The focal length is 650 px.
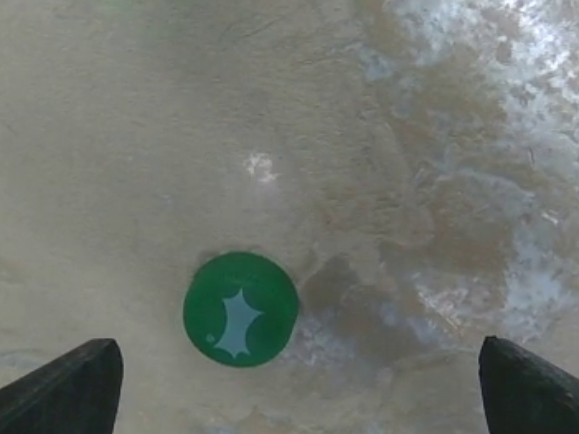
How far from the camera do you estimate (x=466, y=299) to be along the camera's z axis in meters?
0.171

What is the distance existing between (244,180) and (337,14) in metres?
0.046

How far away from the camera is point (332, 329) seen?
17.9 cm

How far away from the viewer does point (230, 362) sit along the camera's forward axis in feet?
0.564

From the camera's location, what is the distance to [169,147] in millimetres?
167

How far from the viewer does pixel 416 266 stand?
0.557 feet

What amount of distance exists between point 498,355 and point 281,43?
0.086 metres

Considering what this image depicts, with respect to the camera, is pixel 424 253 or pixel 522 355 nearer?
pixel 522 355

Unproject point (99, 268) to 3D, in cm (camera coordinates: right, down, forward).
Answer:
(-5.3, 1.4, 18.1)

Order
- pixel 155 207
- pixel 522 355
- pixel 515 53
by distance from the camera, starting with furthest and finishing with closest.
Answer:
1. pixel 155 207
2. pixel 515 53
3. pixel 522 355

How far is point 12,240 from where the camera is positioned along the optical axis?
18.0 centimetres

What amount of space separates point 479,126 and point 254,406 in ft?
0.334

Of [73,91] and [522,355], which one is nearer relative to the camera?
[522,355]

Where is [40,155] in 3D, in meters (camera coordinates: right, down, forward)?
(-0.065, -0.016, 0.171)

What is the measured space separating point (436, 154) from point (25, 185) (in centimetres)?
10.7

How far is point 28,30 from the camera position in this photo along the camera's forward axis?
16.1cm

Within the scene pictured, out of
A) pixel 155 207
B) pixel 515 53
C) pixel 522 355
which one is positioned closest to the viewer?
pixel 522 355

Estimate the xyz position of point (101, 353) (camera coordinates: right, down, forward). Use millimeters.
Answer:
(-40, 29, 136)

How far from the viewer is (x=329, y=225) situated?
169 mm

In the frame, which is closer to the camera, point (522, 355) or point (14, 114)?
point (522, 355)

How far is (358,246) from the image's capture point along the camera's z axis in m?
0.170

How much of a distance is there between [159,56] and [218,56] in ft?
0.047

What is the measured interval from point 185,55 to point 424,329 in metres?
0.094
